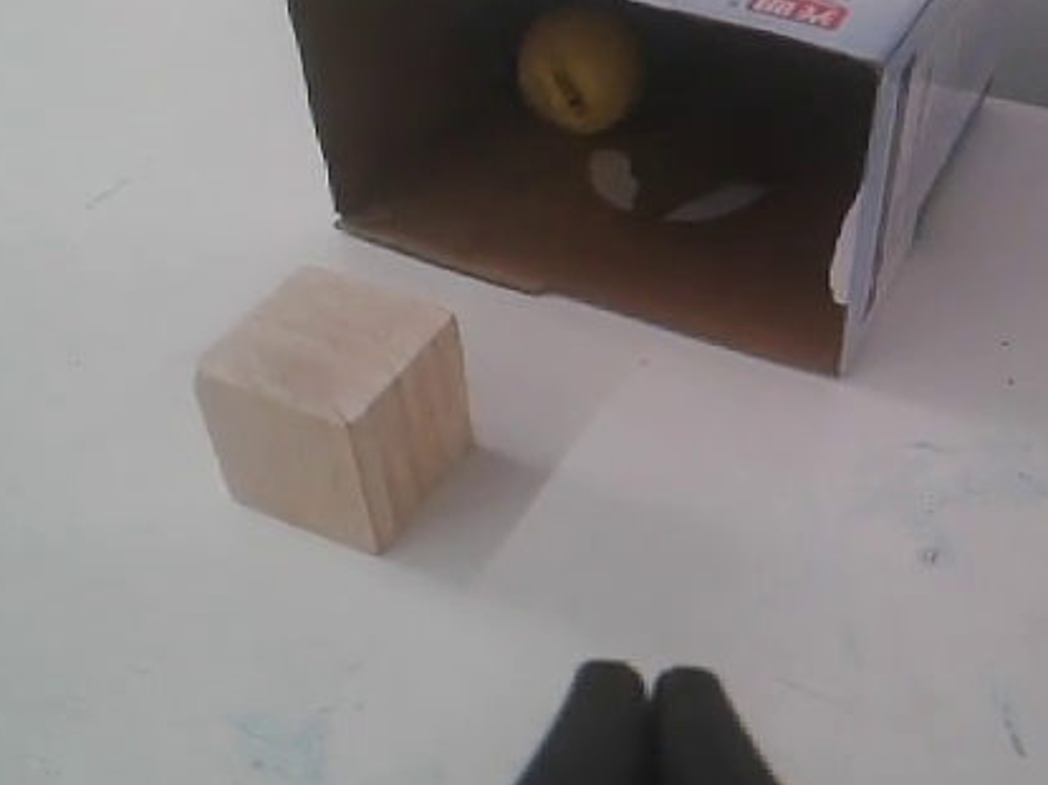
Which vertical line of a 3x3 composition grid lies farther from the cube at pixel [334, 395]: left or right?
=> right
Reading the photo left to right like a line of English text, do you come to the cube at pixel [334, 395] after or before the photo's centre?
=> before
